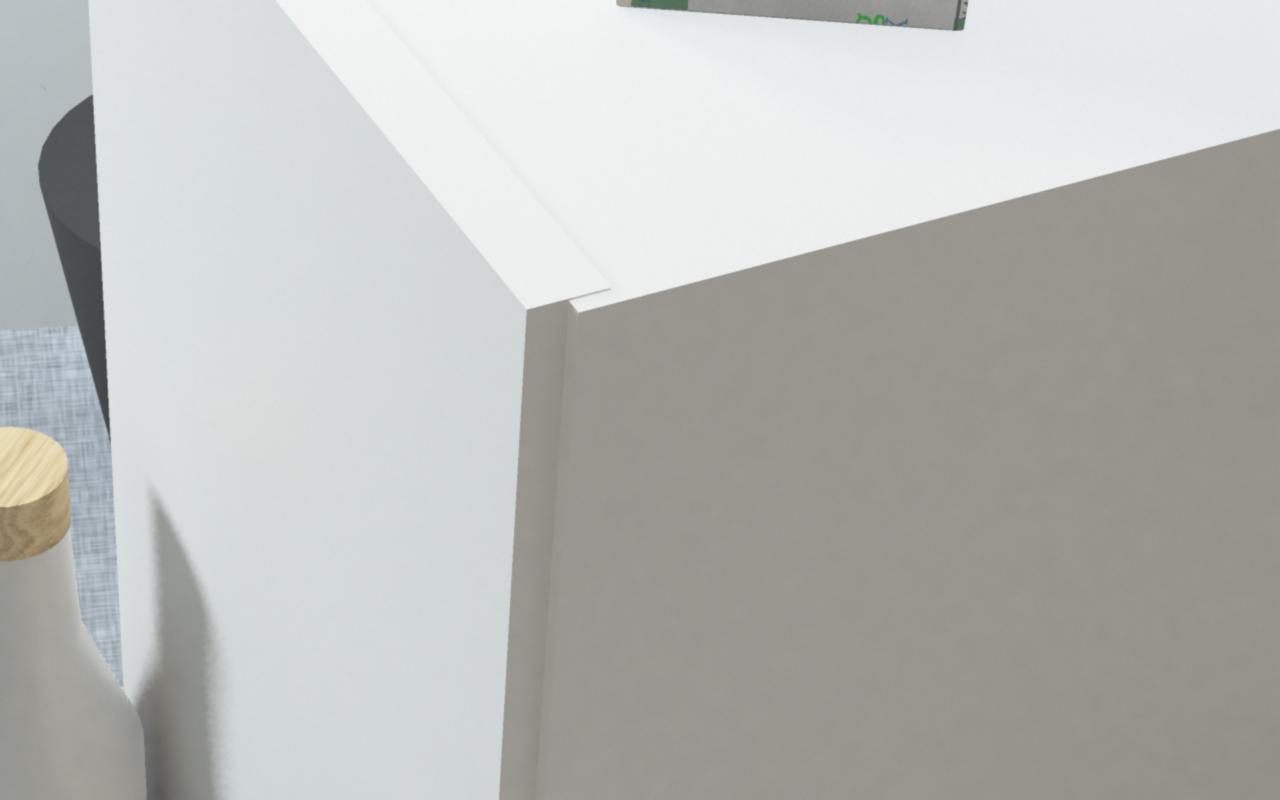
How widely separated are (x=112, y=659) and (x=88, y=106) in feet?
0.636

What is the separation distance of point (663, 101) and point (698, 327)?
56mm

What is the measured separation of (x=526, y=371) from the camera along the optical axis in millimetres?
502

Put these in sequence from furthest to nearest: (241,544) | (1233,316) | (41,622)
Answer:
(41,622), (241,544), (1233,316)

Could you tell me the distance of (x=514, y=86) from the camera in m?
0.548

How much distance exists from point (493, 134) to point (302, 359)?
8.9 cm

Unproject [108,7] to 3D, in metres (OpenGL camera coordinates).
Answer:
(-0.117, 0.087, -0.663)

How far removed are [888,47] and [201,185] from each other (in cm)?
15.6

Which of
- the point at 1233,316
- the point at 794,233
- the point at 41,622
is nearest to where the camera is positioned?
the point at 794,233

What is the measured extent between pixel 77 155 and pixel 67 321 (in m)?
0.515

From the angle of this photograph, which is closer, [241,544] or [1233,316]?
[1233,316]

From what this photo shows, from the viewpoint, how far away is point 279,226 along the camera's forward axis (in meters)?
0.596

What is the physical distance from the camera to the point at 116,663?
998 mm

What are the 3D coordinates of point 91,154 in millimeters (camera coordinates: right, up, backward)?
(-186, 83, -1021)

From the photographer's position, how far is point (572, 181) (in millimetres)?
525

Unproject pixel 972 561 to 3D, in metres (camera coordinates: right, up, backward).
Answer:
(0.065, -0.032, -0.587)

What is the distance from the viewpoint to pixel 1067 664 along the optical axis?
24.53 inches

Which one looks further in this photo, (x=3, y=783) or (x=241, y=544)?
(x=3, y=783)

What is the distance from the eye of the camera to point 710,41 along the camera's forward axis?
56.5cm

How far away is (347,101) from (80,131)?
0.508m

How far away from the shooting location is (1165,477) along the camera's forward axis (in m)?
0.601

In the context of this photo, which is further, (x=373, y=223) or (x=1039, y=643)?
(x=1039, y=643)

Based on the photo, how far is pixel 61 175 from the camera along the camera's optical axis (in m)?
1.010
